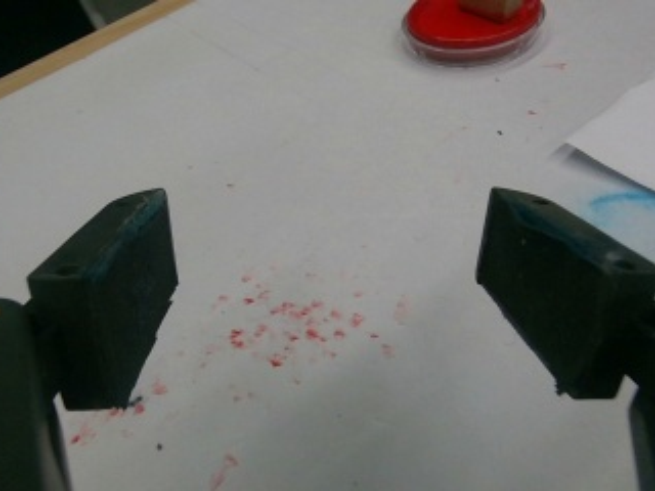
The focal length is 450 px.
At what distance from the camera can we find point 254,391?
0.157 m

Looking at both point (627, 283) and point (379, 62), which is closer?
point (627, 283)

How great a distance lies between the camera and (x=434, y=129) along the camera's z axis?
0.229 m

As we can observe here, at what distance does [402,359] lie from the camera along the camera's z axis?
0.513ft

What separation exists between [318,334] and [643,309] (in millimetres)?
110

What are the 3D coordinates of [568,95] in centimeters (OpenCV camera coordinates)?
(12.1, -7.6, 22.9)

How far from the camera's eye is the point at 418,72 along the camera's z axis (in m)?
0.262

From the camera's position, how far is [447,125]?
22.9 centimetres

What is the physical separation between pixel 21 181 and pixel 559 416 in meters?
0.300

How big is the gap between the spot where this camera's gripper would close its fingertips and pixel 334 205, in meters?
0.100

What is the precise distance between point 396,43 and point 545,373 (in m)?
0.222

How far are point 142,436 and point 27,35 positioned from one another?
167.3 cm

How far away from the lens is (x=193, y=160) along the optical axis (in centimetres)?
24.5

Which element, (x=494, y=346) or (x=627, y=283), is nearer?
(x=627, y=283)

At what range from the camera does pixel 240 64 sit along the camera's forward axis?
303mm

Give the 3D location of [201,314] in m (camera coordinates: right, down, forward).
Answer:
(-0.052, 0.028, 0.180)

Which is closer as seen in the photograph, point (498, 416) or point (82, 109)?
point (498, 416)

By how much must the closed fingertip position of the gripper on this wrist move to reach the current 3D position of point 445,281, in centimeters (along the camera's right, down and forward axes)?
(4.6, 1.8, 6.6)

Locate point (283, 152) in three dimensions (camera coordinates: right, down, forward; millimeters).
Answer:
(-24, -50, 237)

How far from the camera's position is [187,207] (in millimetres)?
221

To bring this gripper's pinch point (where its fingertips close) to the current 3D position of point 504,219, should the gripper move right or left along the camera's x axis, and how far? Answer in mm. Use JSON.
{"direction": "right", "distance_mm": 39}

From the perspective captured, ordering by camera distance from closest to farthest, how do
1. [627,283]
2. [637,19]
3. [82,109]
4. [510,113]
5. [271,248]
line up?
1. [627,283]
2. [271,248]
3. [510,113]
4. [637,19]
5. [82,109]

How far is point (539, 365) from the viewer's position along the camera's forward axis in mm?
148

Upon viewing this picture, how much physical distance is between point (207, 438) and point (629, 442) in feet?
0.422

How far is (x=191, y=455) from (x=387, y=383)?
70 millimetres

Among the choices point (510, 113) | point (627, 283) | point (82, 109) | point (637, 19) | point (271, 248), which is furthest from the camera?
point (82, 109)

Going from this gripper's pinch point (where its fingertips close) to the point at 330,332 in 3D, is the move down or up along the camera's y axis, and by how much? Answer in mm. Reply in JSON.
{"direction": "down", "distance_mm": 37}
